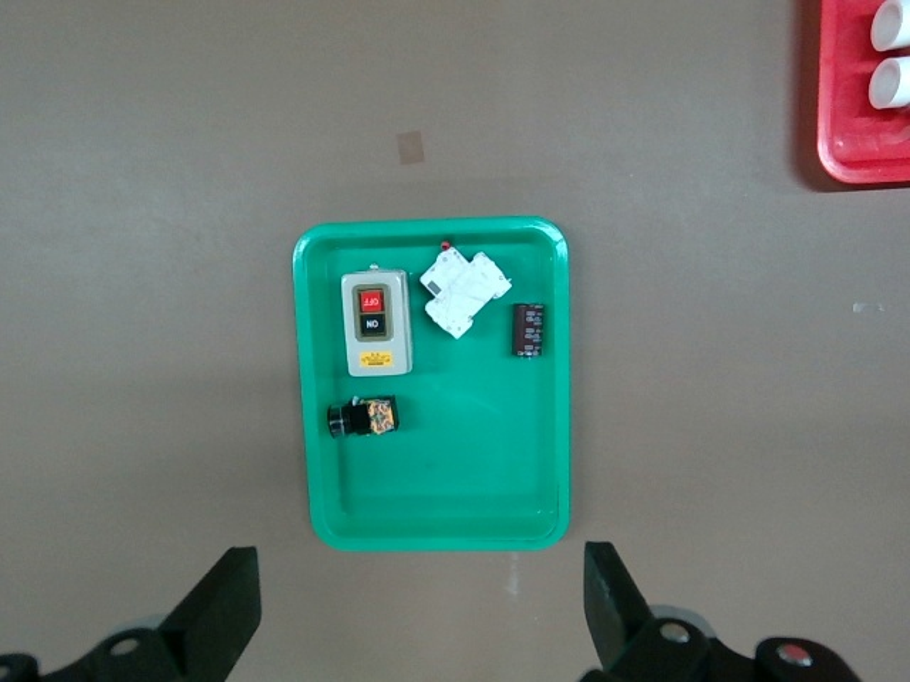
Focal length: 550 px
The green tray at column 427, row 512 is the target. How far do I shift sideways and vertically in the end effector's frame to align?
2.5 cm left, 15.0 cm down
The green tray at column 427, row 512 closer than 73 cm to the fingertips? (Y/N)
Y
